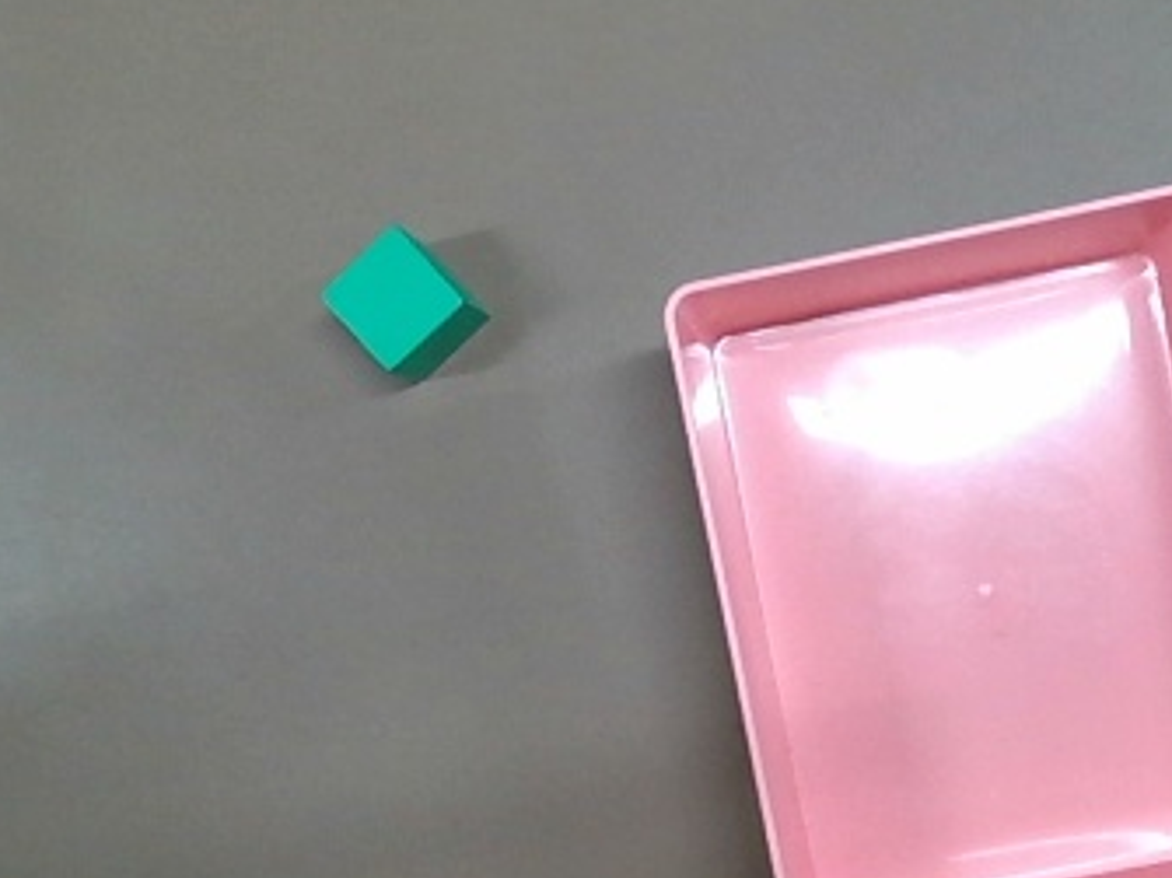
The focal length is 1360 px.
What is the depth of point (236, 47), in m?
0.659
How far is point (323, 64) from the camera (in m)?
0.658
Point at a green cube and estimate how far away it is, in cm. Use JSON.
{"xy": [397, 299], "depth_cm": 61.9}
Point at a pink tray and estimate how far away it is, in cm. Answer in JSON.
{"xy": [988, 473], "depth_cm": 66.3}
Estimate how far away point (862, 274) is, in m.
0.598
